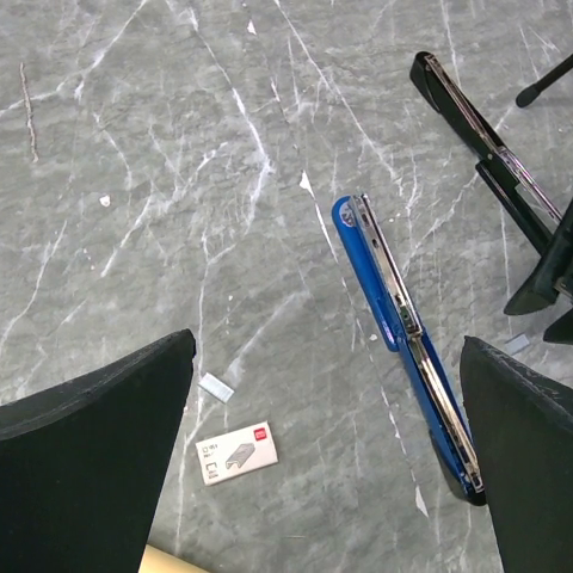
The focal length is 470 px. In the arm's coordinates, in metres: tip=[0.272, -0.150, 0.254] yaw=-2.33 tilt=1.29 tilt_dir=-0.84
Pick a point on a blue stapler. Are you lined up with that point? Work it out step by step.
Blue stapler: pixel (406, 334)
Where the gripper would land if it went straight down: (258, 425)
Offset right in the image ~ 0.117 m
Offset up in the image ~ 0.078 m
Image right, in the arm's axes = (cos(yaw), sin(yaw)) = (cos(-2.33), sin(-2.33)) = (-0.688, -0.725)
Image up, in the arm's axes = (-sin(yaw), cos(yaw)) = (0.725, -0.688)
Move = offset right * image right + offset up * image up = 0.117 * (-0.688, -0.725) + 0.078 * (0.725, -0.688) = (-0.024, -0.138) m
Target = tip + move = (0.272, -0.150) + (-0.024, -0.138) = (0.248, -0.288) m
Distance to move = sqrt((-0.024)**2 + (-0.138)**2) = 0.140 m
Lined up (within 0.02 m)? 0.140 >= 0.02, so no
